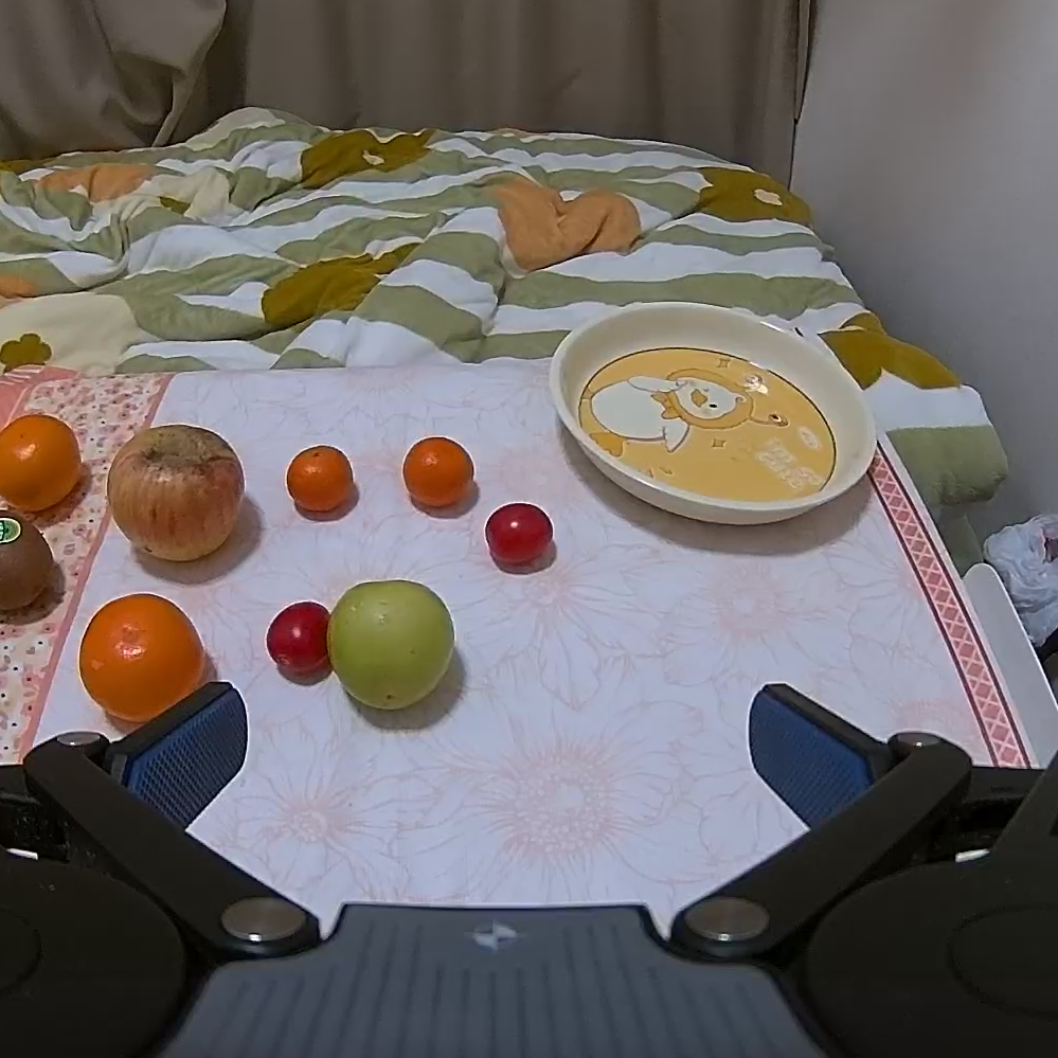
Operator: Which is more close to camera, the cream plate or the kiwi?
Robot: kiwi
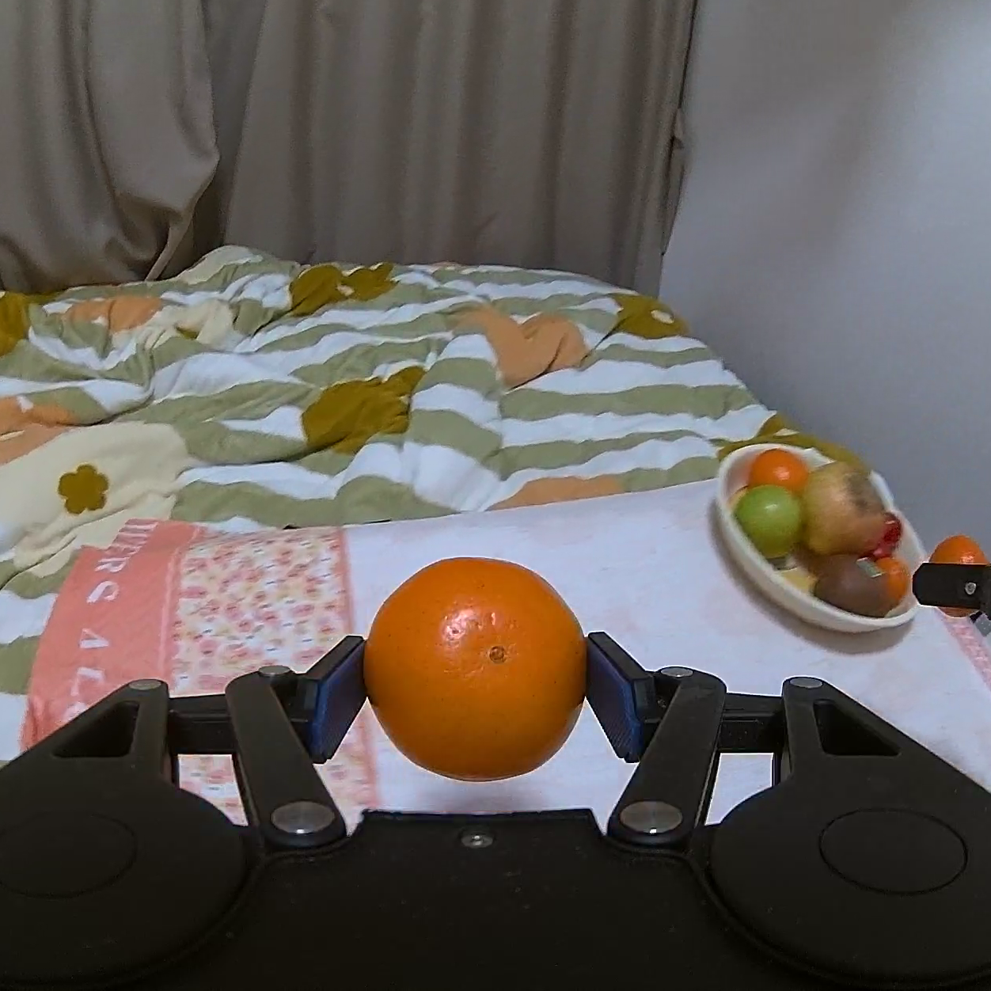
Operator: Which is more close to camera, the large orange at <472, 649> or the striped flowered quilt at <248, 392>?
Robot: large orange
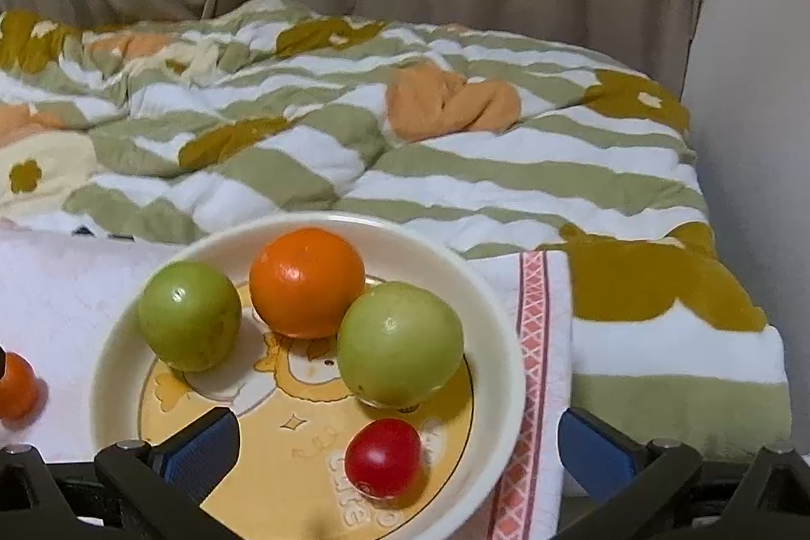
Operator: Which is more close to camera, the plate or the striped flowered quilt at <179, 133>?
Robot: plate
